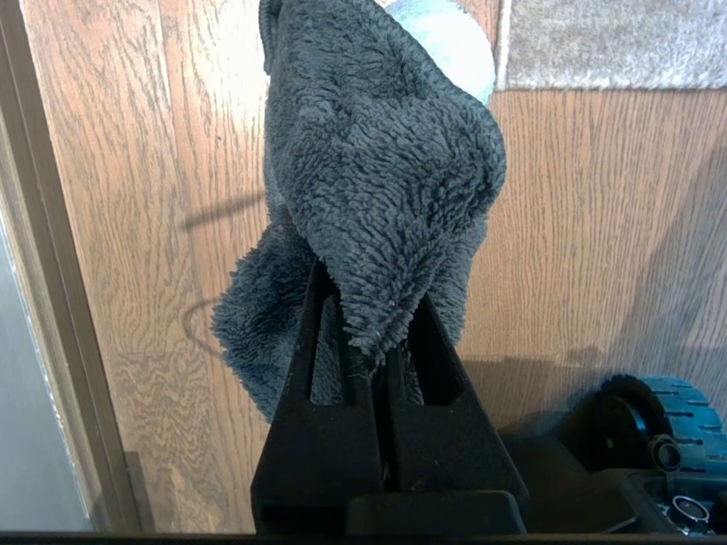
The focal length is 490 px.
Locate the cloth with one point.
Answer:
(379, 174)

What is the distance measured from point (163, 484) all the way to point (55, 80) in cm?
48.7

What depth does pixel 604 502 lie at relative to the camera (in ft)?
1.242

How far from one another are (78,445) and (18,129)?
1.069 ft

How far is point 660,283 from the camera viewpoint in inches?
20.96

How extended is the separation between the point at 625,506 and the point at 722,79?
354 mm

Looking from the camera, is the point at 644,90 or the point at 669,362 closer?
the point at 644,90

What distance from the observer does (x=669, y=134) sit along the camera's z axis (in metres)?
0.471

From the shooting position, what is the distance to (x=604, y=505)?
14.85 inches

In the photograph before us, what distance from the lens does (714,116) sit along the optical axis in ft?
1.533

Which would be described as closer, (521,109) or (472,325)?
(521,109)

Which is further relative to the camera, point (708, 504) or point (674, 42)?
point (674, 42)

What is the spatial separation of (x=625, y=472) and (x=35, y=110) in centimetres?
57.6

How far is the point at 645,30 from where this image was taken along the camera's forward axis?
0.424 metres

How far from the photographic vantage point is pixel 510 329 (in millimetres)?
545

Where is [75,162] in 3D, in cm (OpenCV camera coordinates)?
(-27.1, -10.4, 44.4)

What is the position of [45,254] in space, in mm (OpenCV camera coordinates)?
(-292, -16, 428)

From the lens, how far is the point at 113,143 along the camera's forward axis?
1.442ft
